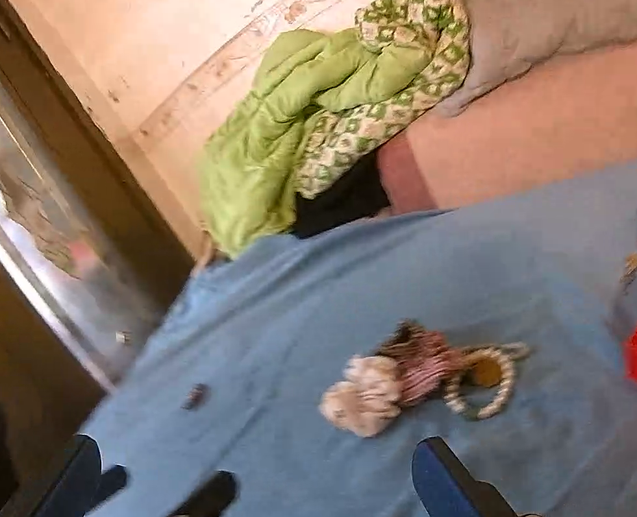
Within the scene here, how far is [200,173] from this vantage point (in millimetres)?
1087

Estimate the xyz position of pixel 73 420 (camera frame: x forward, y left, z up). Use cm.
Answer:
(93.4, 71.9, -46.5)

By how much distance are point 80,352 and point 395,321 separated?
3.370ft

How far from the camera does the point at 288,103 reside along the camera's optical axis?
84.2cm

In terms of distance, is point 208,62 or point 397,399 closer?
point 397,399

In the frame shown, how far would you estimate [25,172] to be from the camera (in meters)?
1.127

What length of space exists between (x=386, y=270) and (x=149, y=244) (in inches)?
41.16

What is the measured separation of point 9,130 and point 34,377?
974mm

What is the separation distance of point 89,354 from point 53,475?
1.226 m

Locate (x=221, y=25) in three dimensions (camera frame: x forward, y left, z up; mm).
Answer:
(1058, 264, 739)

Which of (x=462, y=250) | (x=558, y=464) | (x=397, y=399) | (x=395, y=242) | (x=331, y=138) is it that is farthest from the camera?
(x=331, y=138)

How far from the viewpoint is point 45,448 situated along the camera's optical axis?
32.75 inches

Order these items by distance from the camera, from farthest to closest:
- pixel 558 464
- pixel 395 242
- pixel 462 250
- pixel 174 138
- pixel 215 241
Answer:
1. pixel 174 138
2. pixel 215 241
3. pixel 395 242
4. pixel 462 250
5. pixel 558 464

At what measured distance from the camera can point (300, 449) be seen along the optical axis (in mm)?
320

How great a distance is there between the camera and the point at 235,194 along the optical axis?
94.4 centimetres

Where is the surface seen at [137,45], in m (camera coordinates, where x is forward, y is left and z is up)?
(1.202, 0.614, 0.817)

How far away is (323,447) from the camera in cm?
31.0

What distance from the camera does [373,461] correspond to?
0.268 meters

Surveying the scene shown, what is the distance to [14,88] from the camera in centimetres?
120.5

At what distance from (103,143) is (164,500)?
1.469 meters

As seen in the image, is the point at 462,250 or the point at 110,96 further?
the point at 110,96

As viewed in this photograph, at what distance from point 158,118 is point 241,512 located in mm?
1372
